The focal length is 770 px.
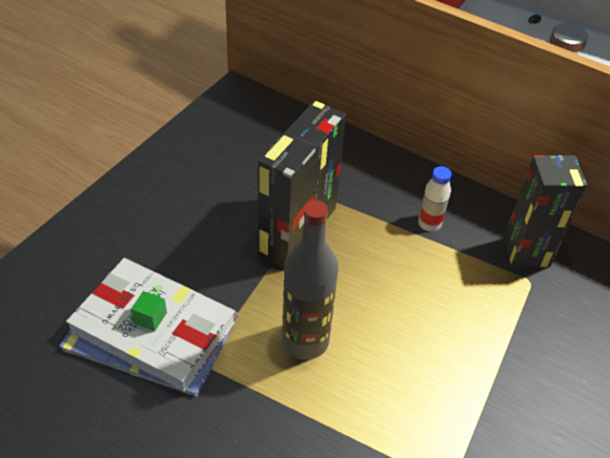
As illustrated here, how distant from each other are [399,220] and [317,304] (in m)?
0.365

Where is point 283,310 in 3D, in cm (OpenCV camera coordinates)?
(-3.2, 12.1, 114.7)

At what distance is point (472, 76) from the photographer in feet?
4.381

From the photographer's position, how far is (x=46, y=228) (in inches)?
53.11

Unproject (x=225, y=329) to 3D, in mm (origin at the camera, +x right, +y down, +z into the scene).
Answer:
(-124, 156, 1200)

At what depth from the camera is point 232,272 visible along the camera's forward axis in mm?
1303

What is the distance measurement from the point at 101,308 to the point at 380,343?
1.439ft

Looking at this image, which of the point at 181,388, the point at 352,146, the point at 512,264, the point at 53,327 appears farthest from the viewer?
the point at 352,146

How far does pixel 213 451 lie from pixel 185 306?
0.758 ft

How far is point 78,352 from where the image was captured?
117.3cm

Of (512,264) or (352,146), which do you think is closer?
(512,264)

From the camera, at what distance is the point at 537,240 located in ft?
4.223

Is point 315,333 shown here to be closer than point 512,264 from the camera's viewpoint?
Yes

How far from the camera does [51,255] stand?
1310 mm

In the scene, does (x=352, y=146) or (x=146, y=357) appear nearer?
(x=146, y=357)

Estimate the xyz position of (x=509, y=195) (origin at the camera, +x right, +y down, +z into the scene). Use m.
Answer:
(0.385, -0.064, 1.455)

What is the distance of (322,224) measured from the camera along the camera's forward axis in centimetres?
100.1

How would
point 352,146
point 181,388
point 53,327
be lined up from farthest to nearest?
point 352,146 → point 53,327 → point 181,388

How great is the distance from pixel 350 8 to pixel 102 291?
2.165 feet

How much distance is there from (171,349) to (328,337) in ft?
0.781

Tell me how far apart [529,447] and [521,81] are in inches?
23.11

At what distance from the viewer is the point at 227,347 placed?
3.949 ft

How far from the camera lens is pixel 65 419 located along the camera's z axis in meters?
1.112
